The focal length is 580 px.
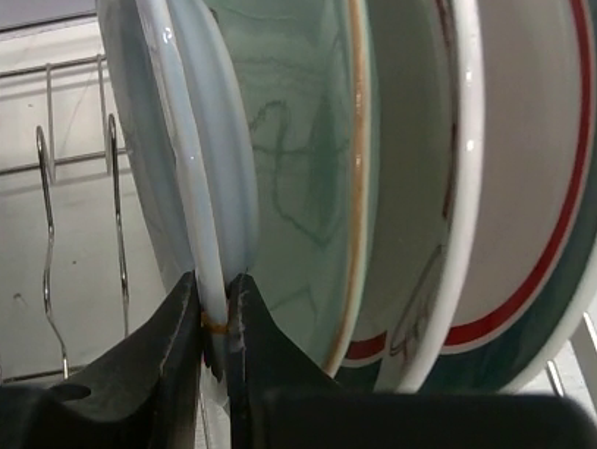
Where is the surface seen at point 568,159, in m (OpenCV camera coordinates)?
(0.062, -0.015, 0.138)

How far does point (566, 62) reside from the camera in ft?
0.456

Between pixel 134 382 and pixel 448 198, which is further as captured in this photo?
pixel 448 198

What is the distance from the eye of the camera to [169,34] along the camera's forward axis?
0.120 m

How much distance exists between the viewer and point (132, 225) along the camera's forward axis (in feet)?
0.998

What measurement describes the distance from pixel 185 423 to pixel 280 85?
0.098 meters

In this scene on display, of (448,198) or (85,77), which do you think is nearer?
(448,198)

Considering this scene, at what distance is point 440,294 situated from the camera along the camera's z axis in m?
0.124

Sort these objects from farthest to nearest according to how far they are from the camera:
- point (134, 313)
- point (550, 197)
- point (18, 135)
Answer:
point (18, 135)
point (134, 313)
point (550, 197)

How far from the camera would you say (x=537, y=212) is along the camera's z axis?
14.8 centimetres

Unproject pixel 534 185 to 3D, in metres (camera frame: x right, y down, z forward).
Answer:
(0.059, -0.010, 0.150)

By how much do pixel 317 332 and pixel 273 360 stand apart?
5.4 cm

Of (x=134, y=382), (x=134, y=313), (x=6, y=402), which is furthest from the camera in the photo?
(x=134, y=313)

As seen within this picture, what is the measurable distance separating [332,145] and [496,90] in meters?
0.055

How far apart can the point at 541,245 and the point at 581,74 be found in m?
0.041

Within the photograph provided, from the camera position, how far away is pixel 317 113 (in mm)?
143

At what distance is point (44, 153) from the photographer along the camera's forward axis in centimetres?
31.5

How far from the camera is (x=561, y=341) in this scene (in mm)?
138

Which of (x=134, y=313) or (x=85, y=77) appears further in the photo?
(x=85, y=77)

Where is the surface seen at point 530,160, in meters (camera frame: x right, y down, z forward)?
(0.059, -0.016, 0.152)

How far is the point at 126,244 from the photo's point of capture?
30.0 centimetres

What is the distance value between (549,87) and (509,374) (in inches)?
2.86
